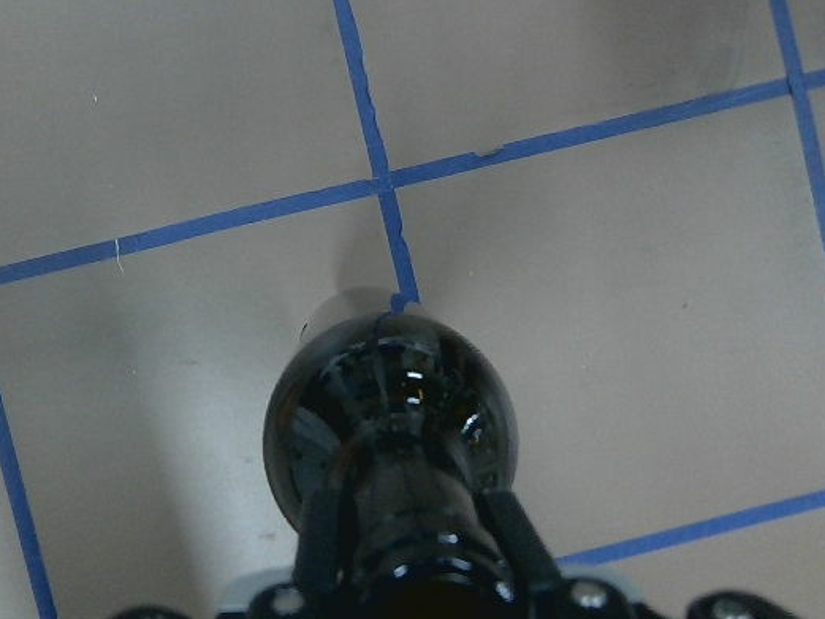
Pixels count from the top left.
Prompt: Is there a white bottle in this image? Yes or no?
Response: No.

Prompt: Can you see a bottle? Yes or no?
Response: Yes.

